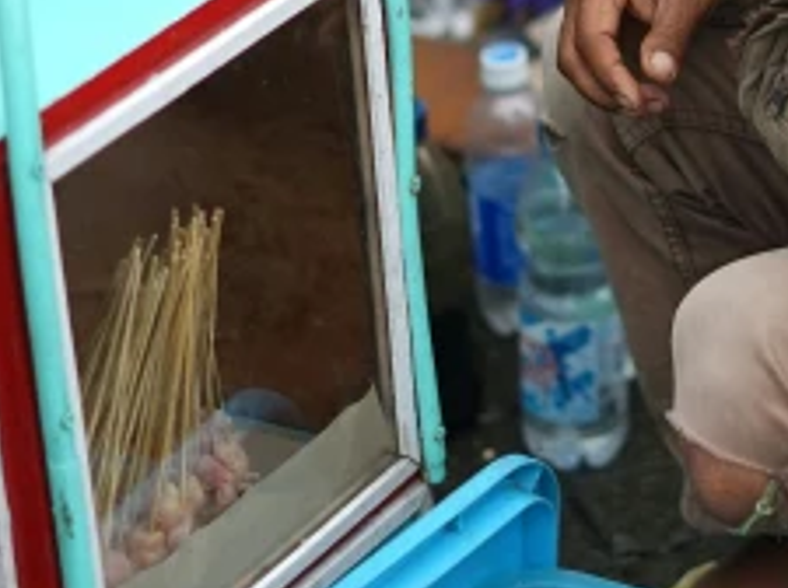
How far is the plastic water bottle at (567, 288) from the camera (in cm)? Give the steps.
Opposite edges: (547, 142), (561, 474)
Physical size ≈ 37.1 cm
Size in the image = sqrt((561 - 547)^2 + (474 - 142)^2) = 332 px
Focal length ≈ 3150 px
Distance = focal length * physical size / size in the image = 3150 * 37.1 / 332 = 352.0 cm
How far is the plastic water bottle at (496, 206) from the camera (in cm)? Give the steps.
Opposite edges: (515, 39), (486, 324)
Physical size ≈ 33.9 cm
Size in the image = sqrt((515 - 486)^2 + (324 - 39)^2) = 286 px
Distance = focal length * physical size / size in the image = 3150 * 33.9 / 286 = 373.4 cm
